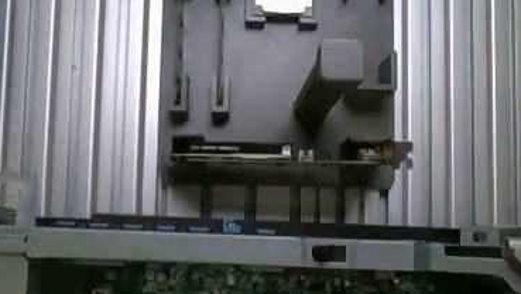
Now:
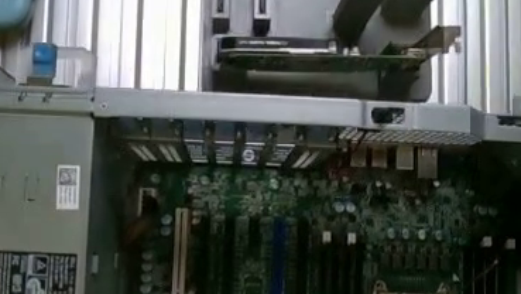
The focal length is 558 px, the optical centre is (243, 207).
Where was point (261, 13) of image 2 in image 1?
[219, 106]
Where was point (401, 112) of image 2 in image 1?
[342, 250]
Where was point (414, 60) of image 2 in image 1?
[370, 164]
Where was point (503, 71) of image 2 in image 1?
[468, 158]
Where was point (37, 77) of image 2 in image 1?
out of view
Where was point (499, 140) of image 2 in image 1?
[445, 271]
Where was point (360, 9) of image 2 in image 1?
[320, 102]
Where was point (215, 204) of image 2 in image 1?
out of view
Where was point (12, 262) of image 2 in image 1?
out of view
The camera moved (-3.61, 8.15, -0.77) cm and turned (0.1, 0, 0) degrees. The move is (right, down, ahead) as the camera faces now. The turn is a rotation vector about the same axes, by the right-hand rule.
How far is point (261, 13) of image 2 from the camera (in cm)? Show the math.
Same point in image 1: (219, 106)
Lens distortion: small
With the camera's turn undone = (219, 106) rotated by (-0.1, 0, 0) degrees = (219, 107)
Shift in y = 107 - 13 = 94 px
Pixels from centre = 107 - 207 = -100 px
Depth = (focal length * move down - pixels from centre * move ahead) / shift = (558 * 8.15 - (-100) * (-0.77)) / 94 = (4547.7 - 77) / 94 = 4470.7 / 94 = 47.6 cm
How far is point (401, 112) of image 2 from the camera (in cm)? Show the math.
Same point in image 1: (342, 250)
Lens distortion: small
With the camera's turn undone = (342, 250) rotated by (-0.1, 0, 0) degrees = (342, 251)
Shift in y = 251 - 112 = 139 px
Pixels from centre = 251 - 207 = 44 px
Depth = (focal length * move down - pixels from centre * move ahead) / shift = (558 * 8.15 - 44 * (-0.77)) / 139 = (4547.7 - (-33.88)) / 139 = 4581.58 / 139 = 33.0 cm
